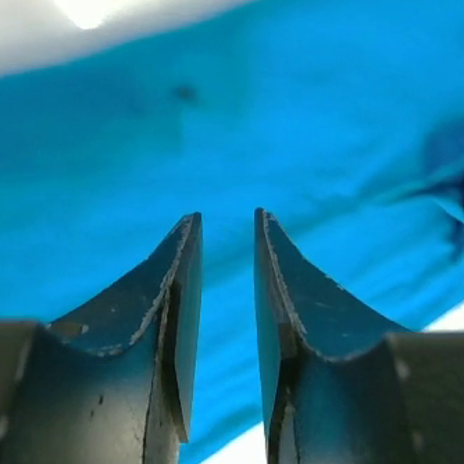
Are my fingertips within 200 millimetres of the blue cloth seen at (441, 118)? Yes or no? Yes.
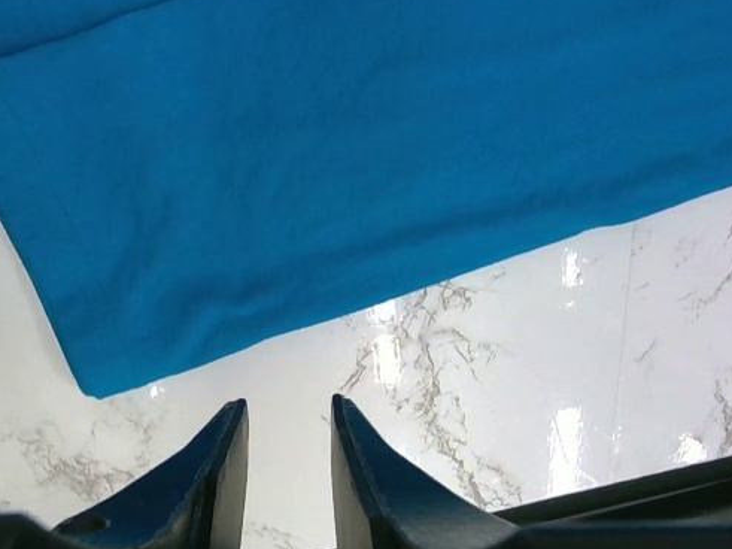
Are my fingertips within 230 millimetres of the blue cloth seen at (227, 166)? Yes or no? Yes.
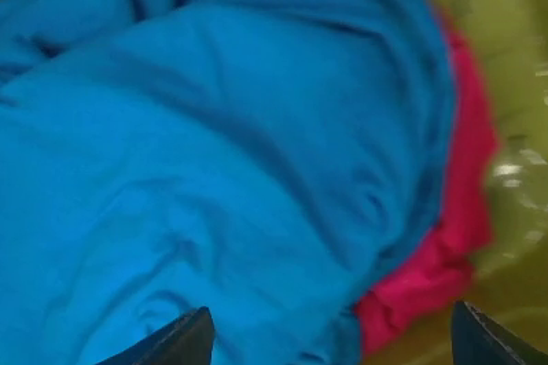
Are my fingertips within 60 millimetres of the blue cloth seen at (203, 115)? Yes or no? No.
